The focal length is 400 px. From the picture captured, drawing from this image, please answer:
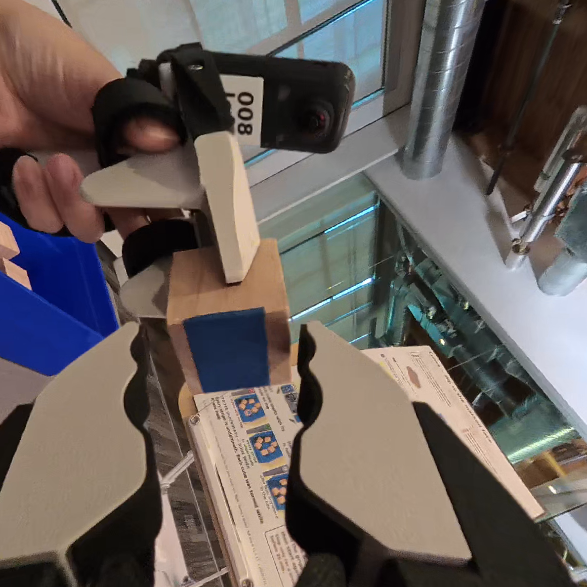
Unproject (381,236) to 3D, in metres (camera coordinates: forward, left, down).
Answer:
(5.318, -0.991, -0.611)

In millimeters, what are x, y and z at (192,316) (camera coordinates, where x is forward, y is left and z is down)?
(121, 33, 9)

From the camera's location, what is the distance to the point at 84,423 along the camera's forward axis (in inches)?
3.01

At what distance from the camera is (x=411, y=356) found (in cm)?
66.9

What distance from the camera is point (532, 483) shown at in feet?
14.552

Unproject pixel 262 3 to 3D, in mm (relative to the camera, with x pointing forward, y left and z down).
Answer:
(2866, 259, -1817)

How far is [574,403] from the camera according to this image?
2618 mm

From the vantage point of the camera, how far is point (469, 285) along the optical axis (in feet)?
10.234

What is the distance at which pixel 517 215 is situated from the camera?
307.7cm

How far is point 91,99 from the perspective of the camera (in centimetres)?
17.5

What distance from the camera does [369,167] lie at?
3684mm

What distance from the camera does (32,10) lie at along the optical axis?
177 mm
